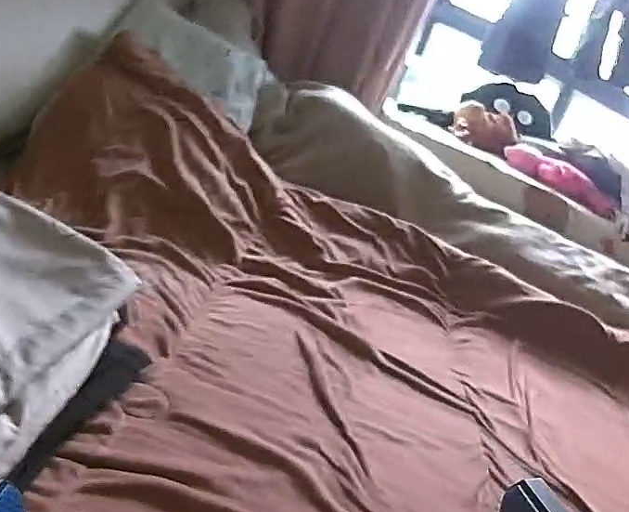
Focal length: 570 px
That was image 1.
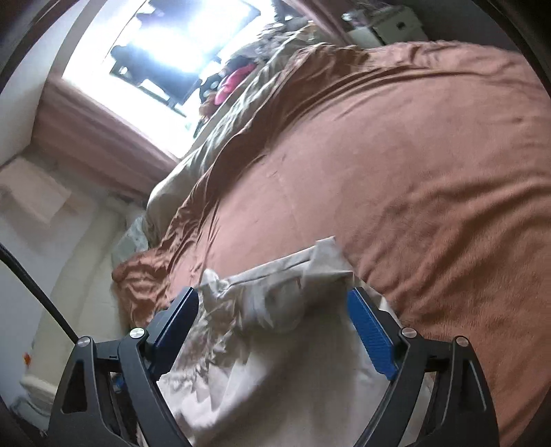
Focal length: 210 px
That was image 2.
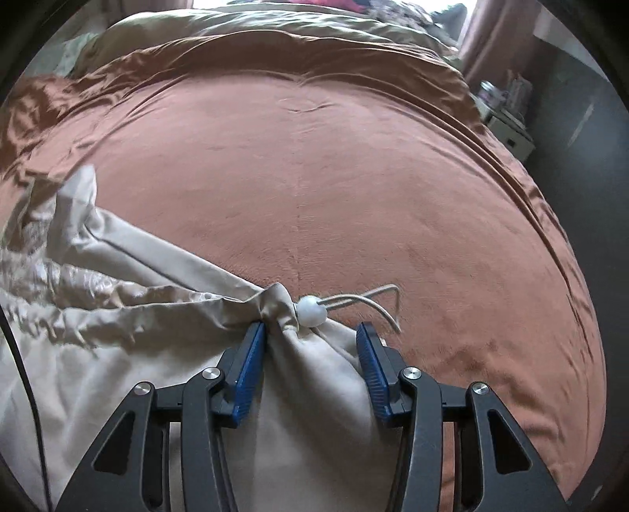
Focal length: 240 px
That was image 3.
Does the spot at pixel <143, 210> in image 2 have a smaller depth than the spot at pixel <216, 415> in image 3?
No.

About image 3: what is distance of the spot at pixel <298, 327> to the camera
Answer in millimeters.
117 millimeters.

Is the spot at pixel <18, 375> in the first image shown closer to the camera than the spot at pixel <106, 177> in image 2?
Yes.

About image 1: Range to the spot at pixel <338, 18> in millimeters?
1695 millimeters.

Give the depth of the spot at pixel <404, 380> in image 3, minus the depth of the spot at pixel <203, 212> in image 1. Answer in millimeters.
-820 millimeters.

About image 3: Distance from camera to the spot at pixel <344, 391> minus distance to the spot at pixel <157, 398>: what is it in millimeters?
31 millimeters.

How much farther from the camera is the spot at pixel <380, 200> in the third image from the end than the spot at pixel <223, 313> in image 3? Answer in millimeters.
1177 millimeters.

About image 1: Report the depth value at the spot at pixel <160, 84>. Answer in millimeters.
1041 millimeters.

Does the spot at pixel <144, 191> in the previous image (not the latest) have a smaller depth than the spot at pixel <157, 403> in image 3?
No.

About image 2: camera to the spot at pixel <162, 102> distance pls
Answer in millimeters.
1887 millimeters.

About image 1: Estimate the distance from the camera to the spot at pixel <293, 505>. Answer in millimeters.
464 millimeters.

